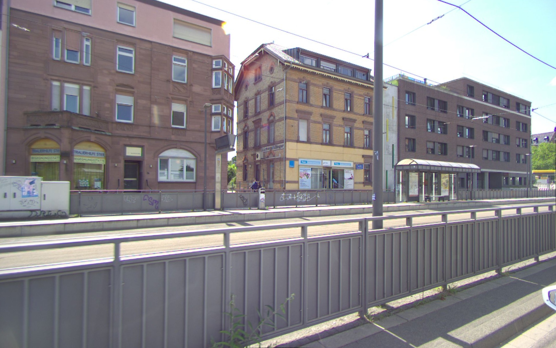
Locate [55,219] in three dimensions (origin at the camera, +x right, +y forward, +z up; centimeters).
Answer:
(-683, 868, -126)

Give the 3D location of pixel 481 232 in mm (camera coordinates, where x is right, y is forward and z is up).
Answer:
(2838, 4012, -759)

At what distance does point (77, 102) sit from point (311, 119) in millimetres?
19441

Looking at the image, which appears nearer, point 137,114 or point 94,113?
point 94,113

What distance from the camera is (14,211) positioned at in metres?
8.43

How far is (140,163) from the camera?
21873 mm

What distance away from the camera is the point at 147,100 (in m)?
20.9

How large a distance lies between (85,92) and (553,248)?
23821 mm

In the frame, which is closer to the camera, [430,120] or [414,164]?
[414,164]

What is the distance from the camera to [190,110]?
22.5m

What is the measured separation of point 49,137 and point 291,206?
15.7 metres

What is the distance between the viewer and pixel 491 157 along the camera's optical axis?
4912cm

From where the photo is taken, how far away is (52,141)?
17.4 metres

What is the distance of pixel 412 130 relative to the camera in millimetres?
37109

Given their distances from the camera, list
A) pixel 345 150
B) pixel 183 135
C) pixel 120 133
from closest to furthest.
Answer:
pixel 120 133
pixel 183 135
pixel 345 150

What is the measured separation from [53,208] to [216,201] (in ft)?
19.7

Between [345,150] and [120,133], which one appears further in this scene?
[345,150]

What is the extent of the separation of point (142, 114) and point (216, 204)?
1212 cm

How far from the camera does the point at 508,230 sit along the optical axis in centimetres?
456

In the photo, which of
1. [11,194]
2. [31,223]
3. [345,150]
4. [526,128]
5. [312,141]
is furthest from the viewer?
[526,128]

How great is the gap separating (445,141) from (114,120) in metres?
41.3

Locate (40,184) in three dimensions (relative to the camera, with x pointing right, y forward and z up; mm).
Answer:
(-8402, 10002, -266)

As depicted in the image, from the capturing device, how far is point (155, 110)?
833 inches
